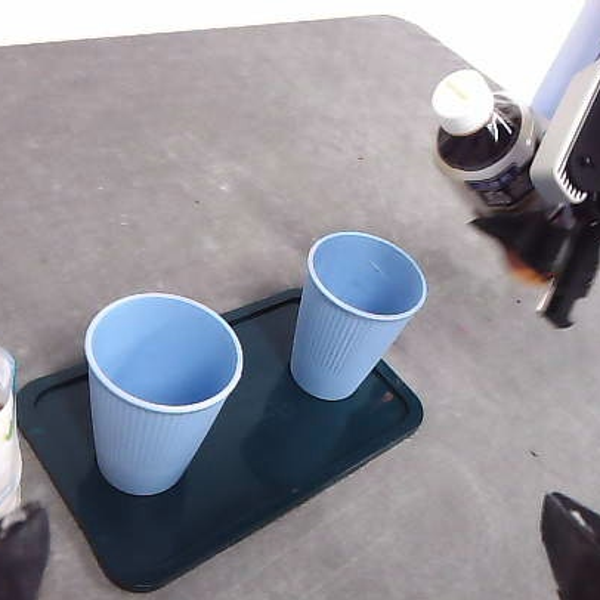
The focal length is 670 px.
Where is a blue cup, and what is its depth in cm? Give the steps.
Pixel: (163, 355)
Edges: (157, 294), (176, 480)
Size in pixels = √((176 − 157)² + (480 − 294)²) = 187 px
Physical size ≈ 11.6 cm
Distance = focal length × physical size / size in pixels = 670 × 11.6 / 187 = 41.6 cm
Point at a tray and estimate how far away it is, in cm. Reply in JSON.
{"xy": [278, 444], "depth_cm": 47.1}
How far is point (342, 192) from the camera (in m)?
0.71
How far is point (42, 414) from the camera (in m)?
0.43
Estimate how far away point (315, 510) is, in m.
0.45
